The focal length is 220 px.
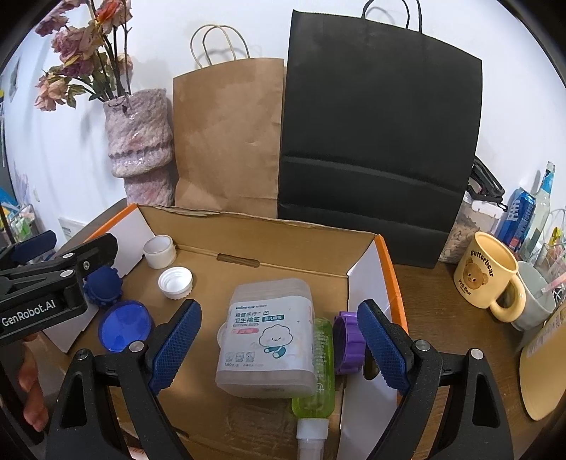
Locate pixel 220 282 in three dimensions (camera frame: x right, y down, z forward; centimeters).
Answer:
(-6.9, 4.9, 24.4)

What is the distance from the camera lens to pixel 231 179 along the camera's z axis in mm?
312

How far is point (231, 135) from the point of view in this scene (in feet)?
0.93

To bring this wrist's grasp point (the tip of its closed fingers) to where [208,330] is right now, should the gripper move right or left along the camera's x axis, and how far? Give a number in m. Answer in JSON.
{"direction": "left", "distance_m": 0.071}

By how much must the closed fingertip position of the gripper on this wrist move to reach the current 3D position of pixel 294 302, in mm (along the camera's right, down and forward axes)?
(9, 5, 14)

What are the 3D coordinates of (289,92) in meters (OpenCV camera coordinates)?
(0.011, -0.166, 0.204)

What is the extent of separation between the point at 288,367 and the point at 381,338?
0.06m

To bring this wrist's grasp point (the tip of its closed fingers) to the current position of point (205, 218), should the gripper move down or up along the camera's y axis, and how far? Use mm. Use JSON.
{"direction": "up", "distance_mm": 63}

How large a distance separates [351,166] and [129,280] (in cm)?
31.1

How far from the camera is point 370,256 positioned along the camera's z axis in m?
0.21

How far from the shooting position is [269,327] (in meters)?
0.13

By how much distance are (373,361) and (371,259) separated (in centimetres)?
10.7

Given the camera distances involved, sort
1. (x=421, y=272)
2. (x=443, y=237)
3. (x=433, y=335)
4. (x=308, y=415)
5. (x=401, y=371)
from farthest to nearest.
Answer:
(x=421, y=272) > (x=443, y=237) > (x=433, y=335) > (x=308, y=415) > (x=401, y=371)

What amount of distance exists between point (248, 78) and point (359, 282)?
0.30 metres

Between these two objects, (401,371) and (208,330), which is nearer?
(401,371)

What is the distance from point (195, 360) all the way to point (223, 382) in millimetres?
73

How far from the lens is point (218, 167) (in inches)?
12.19

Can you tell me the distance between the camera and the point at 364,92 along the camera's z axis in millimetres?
185

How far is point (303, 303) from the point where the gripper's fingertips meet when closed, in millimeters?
22

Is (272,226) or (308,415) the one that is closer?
(308,415)

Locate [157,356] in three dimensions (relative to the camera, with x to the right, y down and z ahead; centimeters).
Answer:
(-4.4, 4.2, 6.1)

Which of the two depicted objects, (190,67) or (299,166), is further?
(190,67)

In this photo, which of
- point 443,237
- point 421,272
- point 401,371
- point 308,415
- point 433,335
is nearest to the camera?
point 401,371

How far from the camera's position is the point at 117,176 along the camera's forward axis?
291mm

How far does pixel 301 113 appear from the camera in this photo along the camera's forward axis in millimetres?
215

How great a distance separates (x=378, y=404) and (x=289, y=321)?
8.4 cm

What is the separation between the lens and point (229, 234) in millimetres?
257
